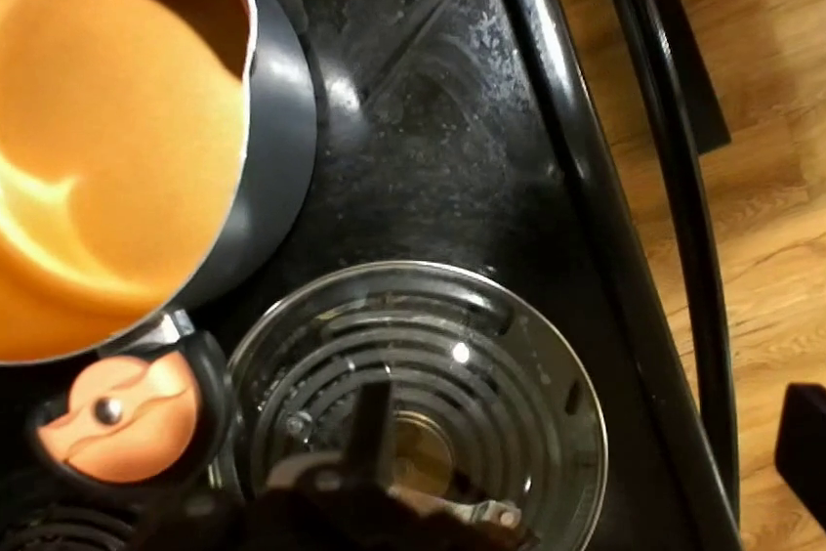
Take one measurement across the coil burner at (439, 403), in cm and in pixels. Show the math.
Actual size ≈ 22.6 cm
Endpoints: (235, 353), (605, 445)
Size in pixels = √((605 - 235)² + (445 - 353)²) = 381 px
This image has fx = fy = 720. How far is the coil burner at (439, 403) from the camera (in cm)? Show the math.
Depth = focal length · actual size / size in pixels = 720 · 22.6 / 381 = 42.7 cm
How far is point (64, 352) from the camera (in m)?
0.304
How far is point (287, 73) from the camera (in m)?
0.337
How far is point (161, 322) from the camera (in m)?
0.311
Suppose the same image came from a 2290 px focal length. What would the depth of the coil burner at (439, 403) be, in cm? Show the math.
Depth = focal length · actual size / size in pixels = 2290 · 22.6 / 381 = 135.8 cm
